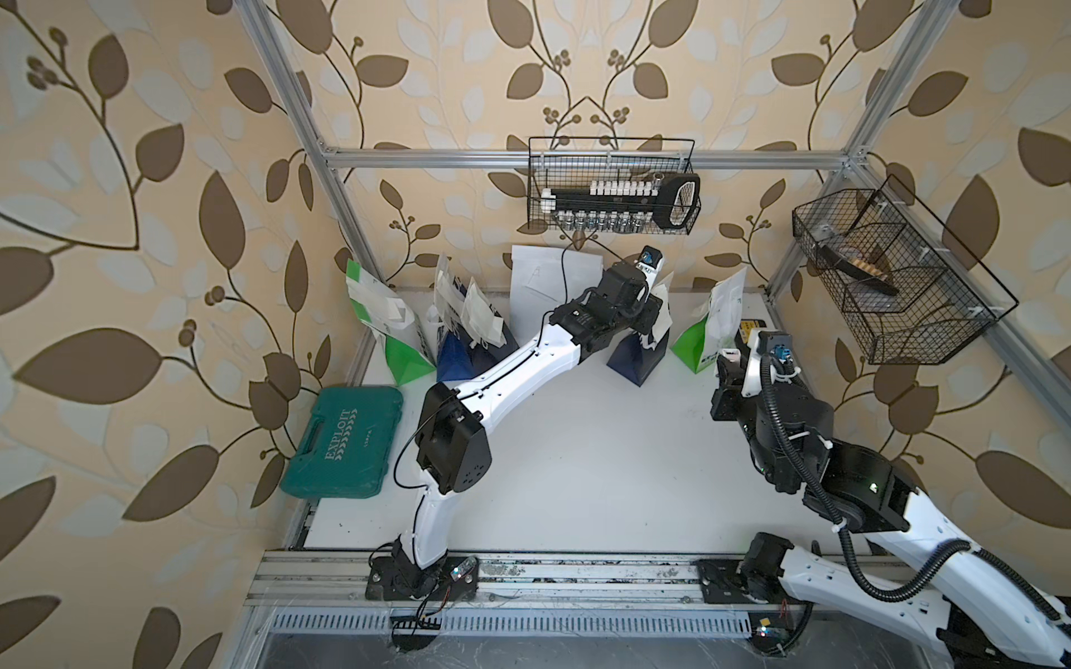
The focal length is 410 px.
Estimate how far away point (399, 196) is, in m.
1.034
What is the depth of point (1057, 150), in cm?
56.1
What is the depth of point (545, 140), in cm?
91.9
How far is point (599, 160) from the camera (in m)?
0.921
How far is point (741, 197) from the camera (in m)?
1.023
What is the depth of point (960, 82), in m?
0.693
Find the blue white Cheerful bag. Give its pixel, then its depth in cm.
(449, 289), 94.7 cm
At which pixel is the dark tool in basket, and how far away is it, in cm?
(852, 260), 76.1 cm
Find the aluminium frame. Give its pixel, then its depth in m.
(858, 161), 0.898 m
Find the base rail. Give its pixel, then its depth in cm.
(517, 594), 74.0 cm
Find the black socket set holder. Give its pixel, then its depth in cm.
(668, 199), 84.8 cm
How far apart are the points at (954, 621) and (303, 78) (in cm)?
134.6
